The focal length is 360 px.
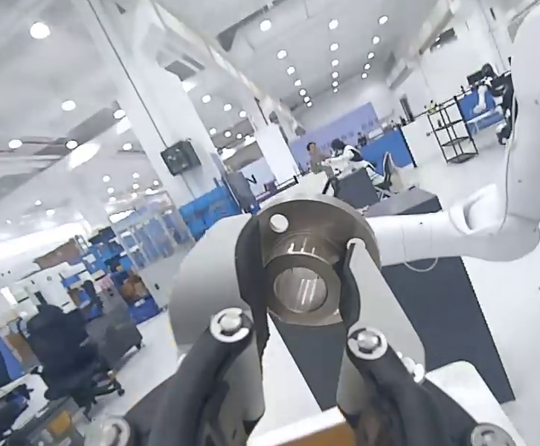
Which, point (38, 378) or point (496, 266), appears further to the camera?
point (38, 378)

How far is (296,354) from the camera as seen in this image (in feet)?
4.574

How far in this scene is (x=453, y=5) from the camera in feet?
22.815

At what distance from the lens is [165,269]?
643.0 cm

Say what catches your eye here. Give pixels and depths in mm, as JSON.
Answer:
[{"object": "metal flanged bushing", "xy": [300, 274], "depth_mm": 135}]

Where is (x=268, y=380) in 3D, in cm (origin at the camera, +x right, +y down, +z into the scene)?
(-1.0, 108.6, 238.9)

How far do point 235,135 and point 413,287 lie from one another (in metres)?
7.309

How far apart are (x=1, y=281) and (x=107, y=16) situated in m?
4.810

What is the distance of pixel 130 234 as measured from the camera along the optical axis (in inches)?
251.18

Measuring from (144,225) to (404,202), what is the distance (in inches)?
226.48

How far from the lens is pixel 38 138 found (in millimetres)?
6780

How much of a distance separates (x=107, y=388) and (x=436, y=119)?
6702mm

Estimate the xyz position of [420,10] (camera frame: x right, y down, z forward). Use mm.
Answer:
(3056, -4338, 7236)

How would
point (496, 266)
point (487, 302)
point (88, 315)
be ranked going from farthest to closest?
1. point (88, 315)
2. point (496, 266)
3. point (487, 302)

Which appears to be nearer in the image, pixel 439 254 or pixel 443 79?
pixel 439 254

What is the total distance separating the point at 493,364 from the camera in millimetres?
1250

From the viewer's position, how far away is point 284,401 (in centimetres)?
205.9

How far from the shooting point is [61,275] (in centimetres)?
456.5
